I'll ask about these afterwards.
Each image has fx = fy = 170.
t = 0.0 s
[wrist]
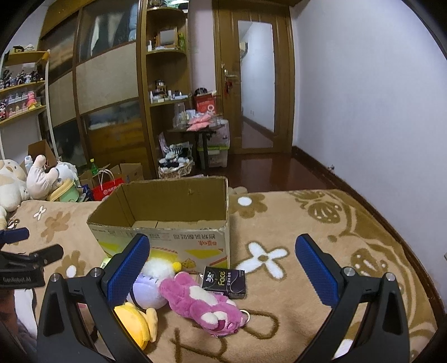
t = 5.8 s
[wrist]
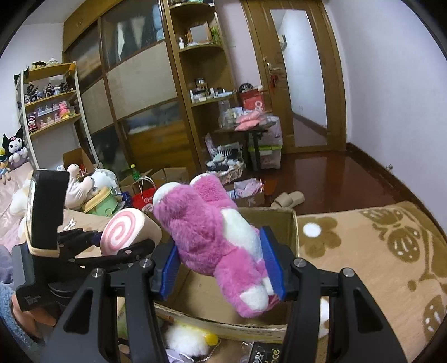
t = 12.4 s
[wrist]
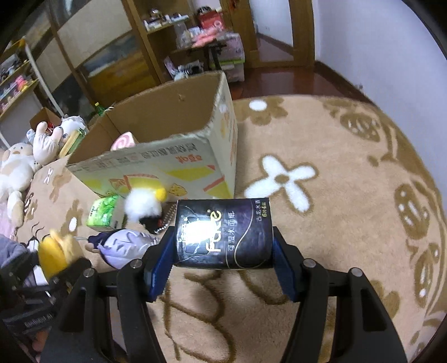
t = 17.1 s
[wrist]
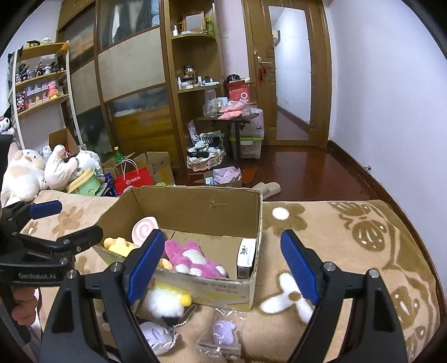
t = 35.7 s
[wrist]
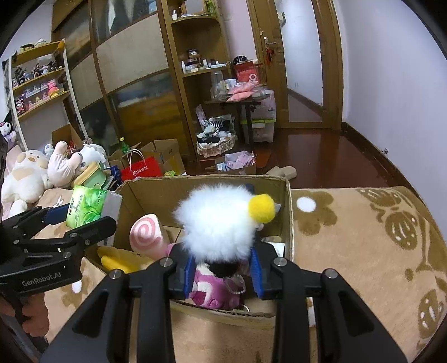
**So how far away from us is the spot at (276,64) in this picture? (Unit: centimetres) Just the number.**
126.8

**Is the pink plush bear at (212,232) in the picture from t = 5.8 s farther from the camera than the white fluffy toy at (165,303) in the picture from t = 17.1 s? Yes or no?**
No.

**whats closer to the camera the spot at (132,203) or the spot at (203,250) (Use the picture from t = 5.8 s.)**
spot at (203,250)

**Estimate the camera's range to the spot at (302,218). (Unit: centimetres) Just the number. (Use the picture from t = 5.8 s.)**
31.6

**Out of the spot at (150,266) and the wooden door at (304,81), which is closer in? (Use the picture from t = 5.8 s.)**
spot at (150,266)

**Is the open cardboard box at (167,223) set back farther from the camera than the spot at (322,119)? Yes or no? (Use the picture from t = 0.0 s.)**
No.

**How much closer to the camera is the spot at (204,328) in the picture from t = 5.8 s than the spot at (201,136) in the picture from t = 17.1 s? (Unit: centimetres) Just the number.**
117.3

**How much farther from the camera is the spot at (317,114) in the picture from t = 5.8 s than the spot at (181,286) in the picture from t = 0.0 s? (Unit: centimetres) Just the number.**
132.4

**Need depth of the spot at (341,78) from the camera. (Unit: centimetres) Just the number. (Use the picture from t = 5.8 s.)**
119.8

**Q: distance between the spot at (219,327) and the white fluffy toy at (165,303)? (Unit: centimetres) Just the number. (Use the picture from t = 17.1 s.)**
7.6

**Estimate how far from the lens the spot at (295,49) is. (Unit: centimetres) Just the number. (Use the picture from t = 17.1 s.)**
123.1

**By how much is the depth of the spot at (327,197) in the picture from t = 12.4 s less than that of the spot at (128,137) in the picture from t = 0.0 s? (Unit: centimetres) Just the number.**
109.3

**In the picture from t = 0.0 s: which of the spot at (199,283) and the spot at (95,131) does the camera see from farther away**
spot at (95,131)

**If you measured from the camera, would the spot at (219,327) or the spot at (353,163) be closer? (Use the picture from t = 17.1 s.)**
spot at (219,327)

